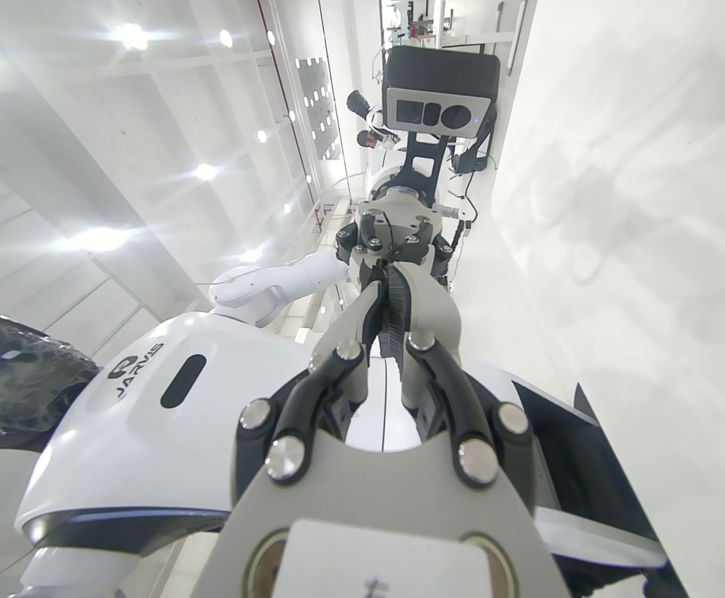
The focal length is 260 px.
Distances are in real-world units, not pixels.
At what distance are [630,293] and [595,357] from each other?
0.251 ft

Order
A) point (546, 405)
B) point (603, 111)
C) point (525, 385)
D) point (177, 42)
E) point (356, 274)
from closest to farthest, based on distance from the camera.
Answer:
point (356, 274)
point (603, 111)
point (525, 385)
point (546, 405)
point (177, 42)

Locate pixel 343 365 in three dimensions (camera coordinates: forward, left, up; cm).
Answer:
(8.0, 1.3, -2.7)

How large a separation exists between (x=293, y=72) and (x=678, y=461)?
770.0 cm

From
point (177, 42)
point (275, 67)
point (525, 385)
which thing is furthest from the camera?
point (275, 67)

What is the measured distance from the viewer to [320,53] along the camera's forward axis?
18.086 feet

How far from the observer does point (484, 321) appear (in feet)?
9.145

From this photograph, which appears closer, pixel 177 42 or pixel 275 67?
pixel 177 42

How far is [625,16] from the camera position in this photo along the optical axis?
0.722 ft

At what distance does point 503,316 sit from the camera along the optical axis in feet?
7.383

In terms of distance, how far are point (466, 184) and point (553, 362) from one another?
264.0cm

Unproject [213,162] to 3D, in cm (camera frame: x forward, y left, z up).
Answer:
(449.6, 304.4, 208.9)

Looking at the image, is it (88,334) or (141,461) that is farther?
(88,334)

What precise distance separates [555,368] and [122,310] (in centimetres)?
519.8

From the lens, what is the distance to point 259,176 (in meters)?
5.348

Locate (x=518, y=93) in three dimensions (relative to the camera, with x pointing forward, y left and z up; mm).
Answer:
(434, -231, 320)

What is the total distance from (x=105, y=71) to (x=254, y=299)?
498.8 centimetres

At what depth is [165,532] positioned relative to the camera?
0.295m

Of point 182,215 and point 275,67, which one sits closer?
point 182,215

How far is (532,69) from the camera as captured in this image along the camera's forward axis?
0.390 meters

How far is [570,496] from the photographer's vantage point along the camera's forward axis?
507mm

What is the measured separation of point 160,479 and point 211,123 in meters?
5.811

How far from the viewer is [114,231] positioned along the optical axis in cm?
346.4
